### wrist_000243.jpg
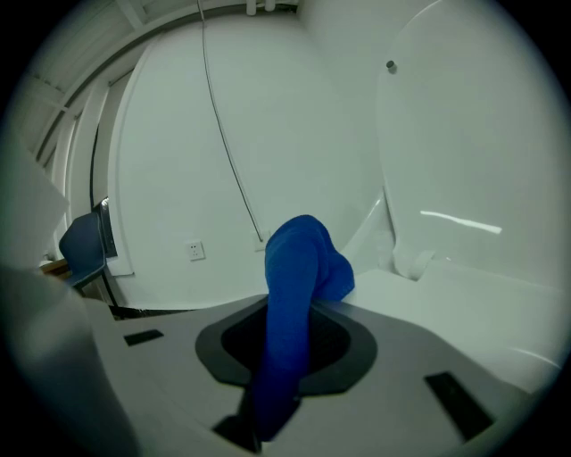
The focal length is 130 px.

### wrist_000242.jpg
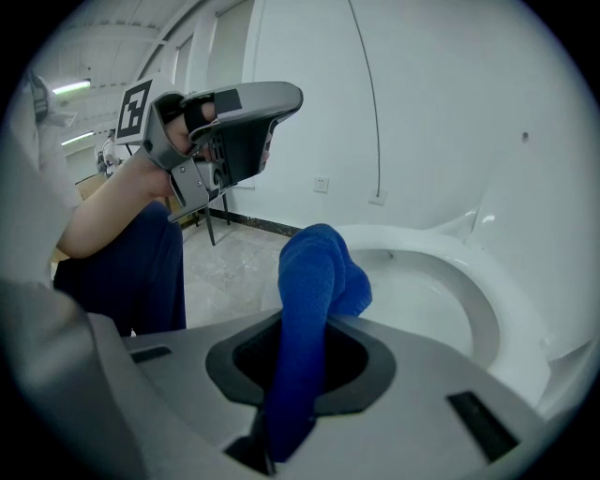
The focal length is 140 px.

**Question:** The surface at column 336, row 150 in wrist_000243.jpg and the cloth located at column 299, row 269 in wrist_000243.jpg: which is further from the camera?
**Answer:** The surface at column 336, row 150 in wrist_000243.jpg.

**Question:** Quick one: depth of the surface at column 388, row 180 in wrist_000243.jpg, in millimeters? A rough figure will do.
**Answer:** 152 millimeters.

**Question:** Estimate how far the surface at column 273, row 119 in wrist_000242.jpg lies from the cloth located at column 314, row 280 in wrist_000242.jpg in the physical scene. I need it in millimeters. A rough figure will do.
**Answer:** 154 millimeters.

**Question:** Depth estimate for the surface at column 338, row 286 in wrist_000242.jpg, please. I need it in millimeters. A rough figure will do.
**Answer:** 105 millimeters.

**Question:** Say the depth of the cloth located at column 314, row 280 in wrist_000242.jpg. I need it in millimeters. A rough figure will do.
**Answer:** 91 millimeters.

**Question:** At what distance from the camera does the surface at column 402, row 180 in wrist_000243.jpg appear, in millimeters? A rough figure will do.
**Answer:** 135 millimeters.

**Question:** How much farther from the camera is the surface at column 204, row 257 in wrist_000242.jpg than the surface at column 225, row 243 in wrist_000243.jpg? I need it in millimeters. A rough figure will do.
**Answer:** 198 millimeters.

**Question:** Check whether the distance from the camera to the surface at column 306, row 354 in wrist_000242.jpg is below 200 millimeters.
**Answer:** Yep.

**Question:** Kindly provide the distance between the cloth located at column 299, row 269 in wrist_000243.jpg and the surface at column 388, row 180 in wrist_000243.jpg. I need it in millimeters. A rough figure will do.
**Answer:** 171 millimeters.

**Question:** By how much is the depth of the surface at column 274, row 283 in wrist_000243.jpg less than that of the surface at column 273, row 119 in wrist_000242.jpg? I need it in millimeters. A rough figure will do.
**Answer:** 27 millimeters.

